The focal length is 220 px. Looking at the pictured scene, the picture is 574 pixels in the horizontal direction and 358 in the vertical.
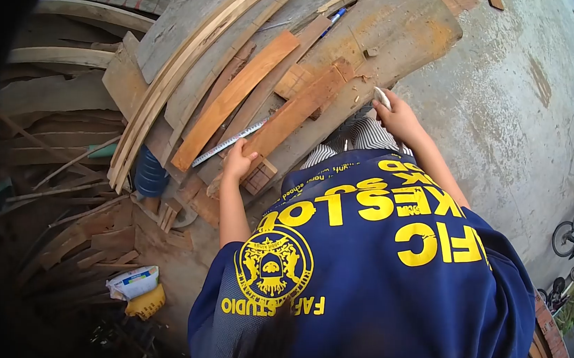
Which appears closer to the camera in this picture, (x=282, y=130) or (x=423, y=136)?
(x=423, y=136)

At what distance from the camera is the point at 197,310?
0.226 metres

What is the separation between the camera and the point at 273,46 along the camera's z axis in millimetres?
539

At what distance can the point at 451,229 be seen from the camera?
15.2 cm

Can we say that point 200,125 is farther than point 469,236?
Yes

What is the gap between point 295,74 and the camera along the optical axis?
550 millimetres

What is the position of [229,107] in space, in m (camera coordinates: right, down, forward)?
(-0.172, -0.211, 0.591)

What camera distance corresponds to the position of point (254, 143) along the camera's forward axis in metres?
0.571

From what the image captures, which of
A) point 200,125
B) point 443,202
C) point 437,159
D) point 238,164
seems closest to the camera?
point 443,202

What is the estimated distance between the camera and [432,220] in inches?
6.32

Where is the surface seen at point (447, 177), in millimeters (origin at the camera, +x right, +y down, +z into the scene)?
(277, -5, 297)

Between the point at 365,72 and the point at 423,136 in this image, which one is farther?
the point at 365,72

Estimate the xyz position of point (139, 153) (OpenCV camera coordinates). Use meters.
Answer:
(-1.026, -0.185, 1.225)

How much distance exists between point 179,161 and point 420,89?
4.450 feet

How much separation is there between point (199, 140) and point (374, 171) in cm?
53.0

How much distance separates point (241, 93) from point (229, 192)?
29.0 centimetres

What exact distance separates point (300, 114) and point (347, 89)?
0.586 ft

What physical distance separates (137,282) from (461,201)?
9.479 ft

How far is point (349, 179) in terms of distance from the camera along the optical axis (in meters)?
0.274

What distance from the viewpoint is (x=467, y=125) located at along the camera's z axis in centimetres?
106.9

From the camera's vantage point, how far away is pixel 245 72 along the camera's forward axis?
0.564 m

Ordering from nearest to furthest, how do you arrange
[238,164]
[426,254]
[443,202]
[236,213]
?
[426,254] → [443,202] → [236,213] → [238,164]

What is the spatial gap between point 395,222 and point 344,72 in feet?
1.507
